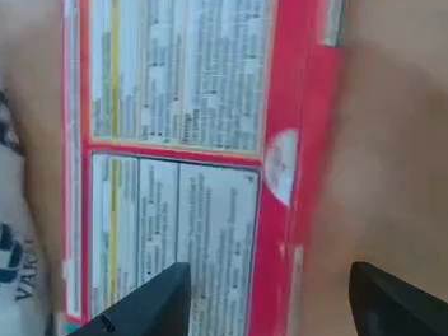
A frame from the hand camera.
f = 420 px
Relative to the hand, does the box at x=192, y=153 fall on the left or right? Left
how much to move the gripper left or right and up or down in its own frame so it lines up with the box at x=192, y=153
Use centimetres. 2.3cm left, 3.3cm up
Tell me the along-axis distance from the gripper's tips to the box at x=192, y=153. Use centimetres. Around 1.0cm
